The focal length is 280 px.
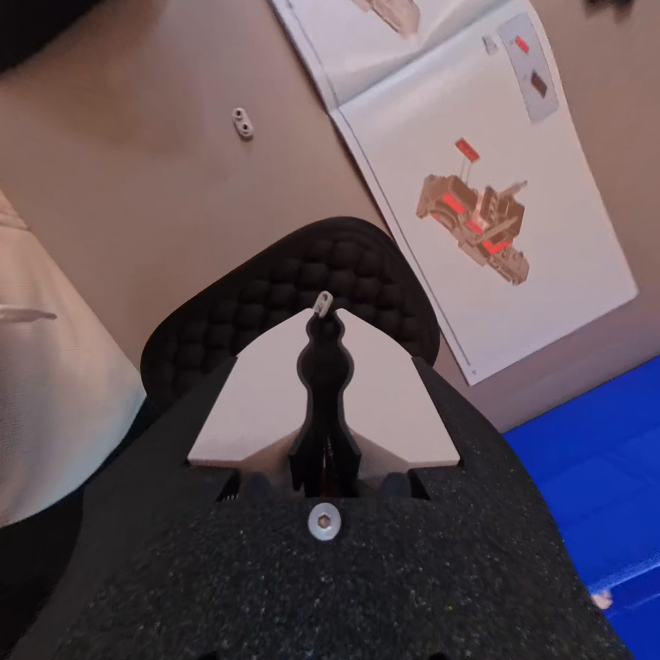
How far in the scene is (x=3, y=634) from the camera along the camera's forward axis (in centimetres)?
19.3

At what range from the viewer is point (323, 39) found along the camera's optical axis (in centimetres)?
15.9

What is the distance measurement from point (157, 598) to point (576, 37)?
297mm

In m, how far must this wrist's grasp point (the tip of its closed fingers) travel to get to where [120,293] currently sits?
0.140

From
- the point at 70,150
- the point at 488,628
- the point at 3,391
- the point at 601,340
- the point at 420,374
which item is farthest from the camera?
the point at 601,340

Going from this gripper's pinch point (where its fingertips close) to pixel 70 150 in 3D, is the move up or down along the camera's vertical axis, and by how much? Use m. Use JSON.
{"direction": "up", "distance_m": 0.099}

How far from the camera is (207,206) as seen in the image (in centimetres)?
17.3

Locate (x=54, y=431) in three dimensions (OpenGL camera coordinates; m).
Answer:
(-0.167, -0.062, -0.168)

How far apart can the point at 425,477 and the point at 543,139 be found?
21.5 cm

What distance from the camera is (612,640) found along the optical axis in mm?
41

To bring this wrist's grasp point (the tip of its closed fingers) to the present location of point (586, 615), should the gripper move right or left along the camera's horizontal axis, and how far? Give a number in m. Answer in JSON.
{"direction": "right", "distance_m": 0.042}

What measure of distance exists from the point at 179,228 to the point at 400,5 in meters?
0.181

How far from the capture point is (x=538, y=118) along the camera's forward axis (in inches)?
6.63

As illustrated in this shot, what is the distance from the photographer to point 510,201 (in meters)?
0.176

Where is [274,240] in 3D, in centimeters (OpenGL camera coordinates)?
(-3.6, 5.7, -17.7)

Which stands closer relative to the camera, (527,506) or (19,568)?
(527,506)

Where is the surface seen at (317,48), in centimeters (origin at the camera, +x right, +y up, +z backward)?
(-0.7, 16.2, -15.9)

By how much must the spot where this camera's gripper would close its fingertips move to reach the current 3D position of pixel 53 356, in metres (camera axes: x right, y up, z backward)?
(-0.160, -0.024, -0.018)

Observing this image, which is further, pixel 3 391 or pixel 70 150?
pixel 70 150

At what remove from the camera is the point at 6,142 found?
0.165m

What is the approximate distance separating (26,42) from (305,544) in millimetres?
275

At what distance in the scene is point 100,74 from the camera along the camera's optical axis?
16.0 cm

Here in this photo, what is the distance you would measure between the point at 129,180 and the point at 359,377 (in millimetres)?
189

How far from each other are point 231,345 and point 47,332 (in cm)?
10.4

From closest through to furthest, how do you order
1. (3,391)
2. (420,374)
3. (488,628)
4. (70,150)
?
(488,628) → (420,374) → (3,391) → (70,150)

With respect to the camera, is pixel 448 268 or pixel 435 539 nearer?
pixel 435 539

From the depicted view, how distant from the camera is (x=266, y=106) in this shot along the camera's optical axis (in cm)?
16.5
